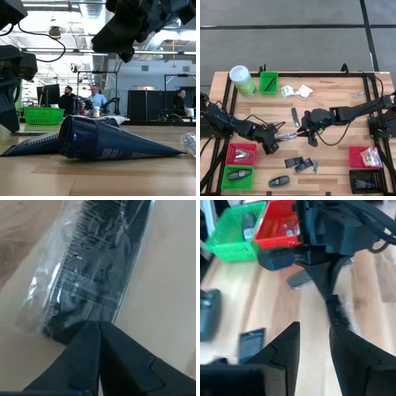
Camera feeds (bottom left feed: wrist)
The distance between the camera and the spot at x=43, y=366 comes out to 10.8 cm.
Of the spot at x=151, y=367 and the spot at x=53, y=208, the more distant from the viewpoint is the spot at x=53, y=208.
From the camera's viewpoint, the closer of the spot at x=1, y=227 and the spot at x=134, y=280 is the spot at x=1, y=227.
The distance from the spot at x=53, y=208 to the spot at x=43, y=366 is 6.3 cm.
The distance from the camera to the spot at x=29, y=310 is 10.7 cm.
